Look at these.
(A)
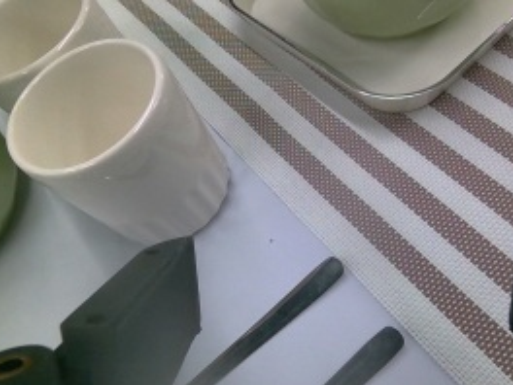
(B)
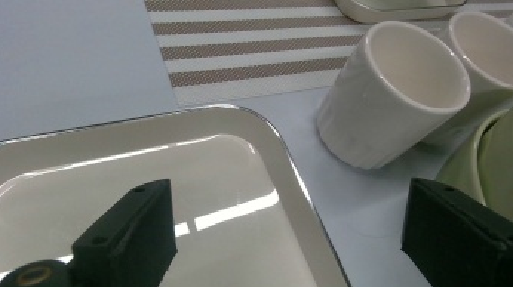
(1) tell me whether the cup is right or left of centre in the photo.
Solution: right
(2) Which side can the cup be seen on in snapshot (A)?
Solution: left
